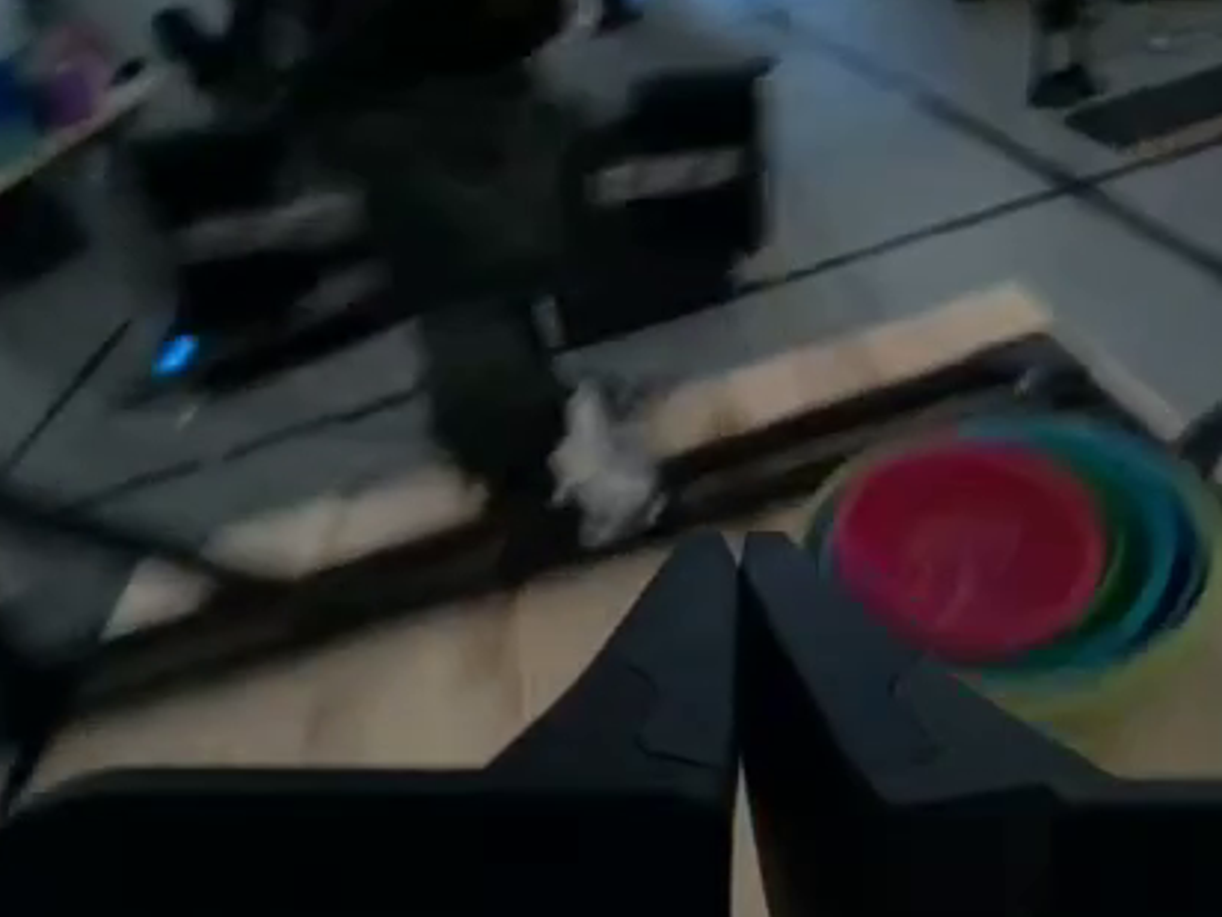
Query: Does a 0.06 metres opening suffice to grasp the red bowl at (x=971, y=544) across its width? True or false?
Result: False.
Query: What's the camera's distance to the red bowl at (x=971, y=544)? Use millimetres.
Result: About 455 millimetres from the camera.
